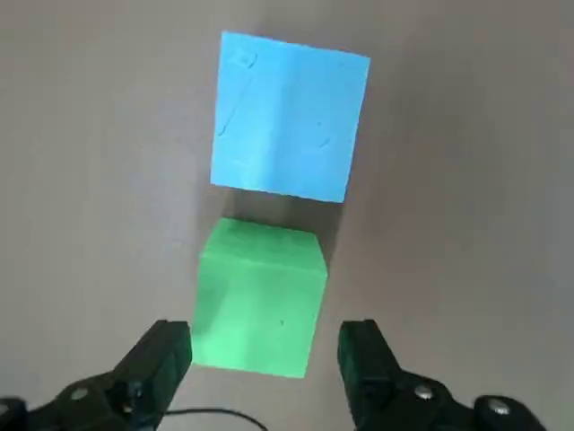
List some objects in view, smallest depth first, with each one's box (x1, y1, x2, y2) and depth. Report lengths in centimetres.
- blue cube: [211, 32, 370, 202], 14.3 cm
- green cube: [192, 218, 327, 378], 16.5 cm

